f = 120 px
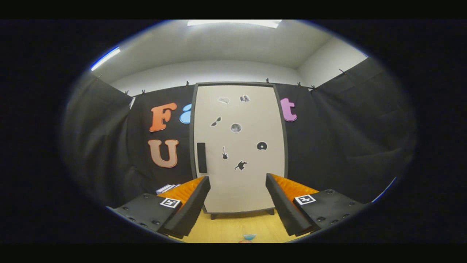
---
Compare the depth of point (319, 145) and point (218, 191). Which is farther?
point (319, 145)
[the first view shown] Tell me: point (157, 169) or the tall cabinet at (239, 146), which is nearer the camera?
the tall cabinet at (239, 146)
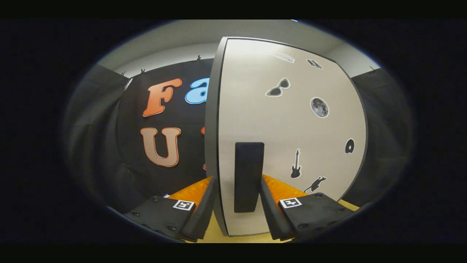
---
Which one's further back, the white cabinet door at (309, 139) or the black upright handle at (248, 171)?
the white cabinet door
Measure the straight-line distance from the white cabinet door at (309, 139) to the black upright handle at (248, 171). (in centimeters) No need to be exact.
12 cm
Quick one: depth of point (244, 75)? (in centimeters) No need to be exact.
17 cm
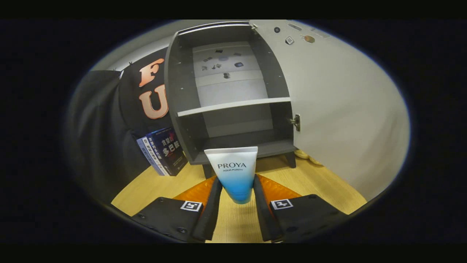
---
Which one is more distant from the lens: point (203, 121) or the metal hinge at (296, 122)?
point (203, 121)
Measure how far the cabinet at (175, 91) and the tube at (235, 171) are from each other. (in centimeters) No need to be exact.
37 cm
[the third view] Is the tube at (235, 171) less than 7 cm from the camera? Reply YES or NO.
NO
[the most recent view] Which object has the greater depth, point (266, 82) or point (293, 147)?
point (266, 82)
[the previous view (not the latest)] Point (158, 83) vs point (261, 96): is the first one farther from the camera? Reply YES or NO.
YES
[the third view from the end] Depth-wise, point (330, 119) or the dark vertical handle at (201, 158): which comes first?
the dark vertical handle at (201, 158)
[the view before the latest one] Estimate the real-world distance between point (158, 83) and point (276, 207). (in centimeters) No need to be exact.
94 cm
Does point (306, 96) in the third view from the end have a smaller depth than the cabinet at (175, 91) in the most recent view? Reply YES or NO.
NO
